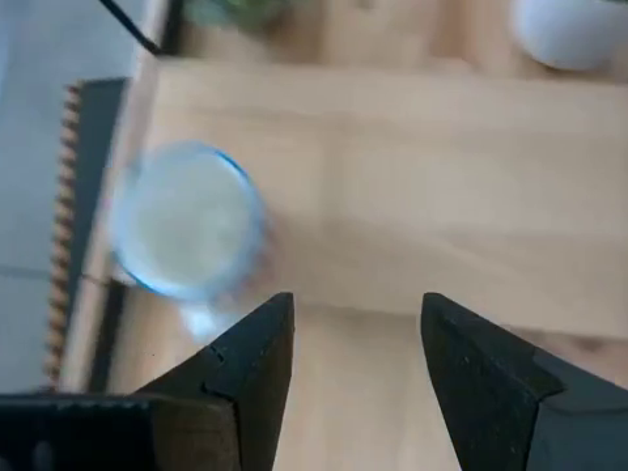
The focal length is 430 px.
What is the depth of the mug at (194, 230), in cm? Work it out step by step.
Real span ≈ 8.8 cm
Edge pixels: (135, 171), (244, 281)
Apparent span = √((244 − 135)² + (281 − 171)²) = 155 px
Distance from the camera = focal length × real span ÷ apparent span = 430 × 8.8 ÷ 155 = 24.4 cm
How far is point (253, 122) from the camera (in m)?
0.350
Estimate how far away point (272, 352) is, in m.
0.076
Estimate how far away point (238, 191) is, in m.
0.231
